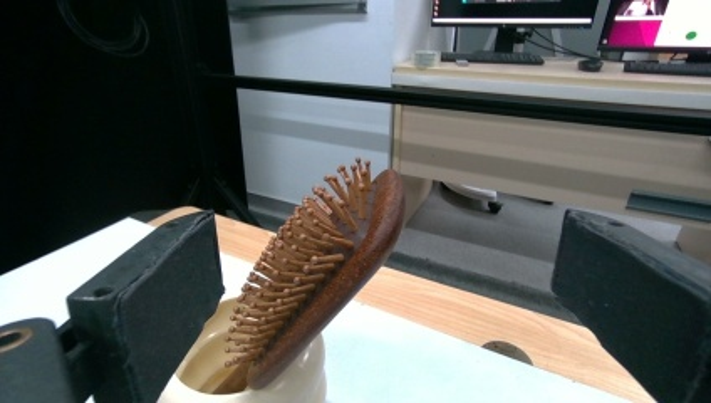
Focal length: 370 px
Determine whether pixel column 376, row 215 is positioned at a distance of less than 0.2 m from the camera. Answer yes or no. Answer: Yes
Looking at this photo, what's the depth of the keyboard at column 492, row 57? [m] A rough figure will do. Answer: About 1.37 m
